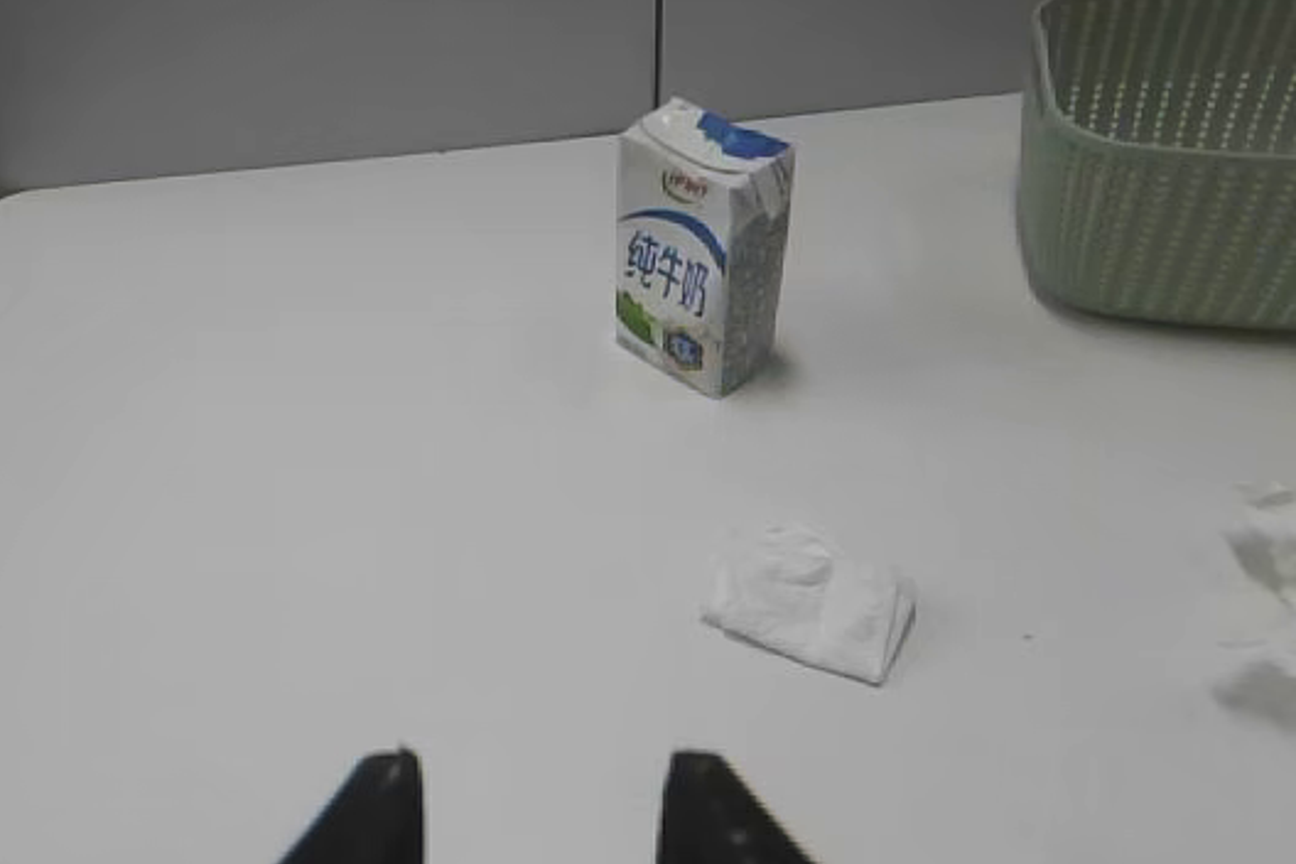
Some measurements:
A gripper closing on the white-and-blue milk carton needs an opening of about 67 millimeters.
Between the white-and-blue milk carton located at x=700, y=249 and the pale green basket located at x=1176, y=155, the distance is 178 millimeters.
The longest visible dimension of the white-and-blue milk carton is 109 millimeters.
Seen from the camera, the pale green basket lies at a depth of 454 millimeters.
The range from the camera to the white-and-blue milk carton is 464 millimeters.
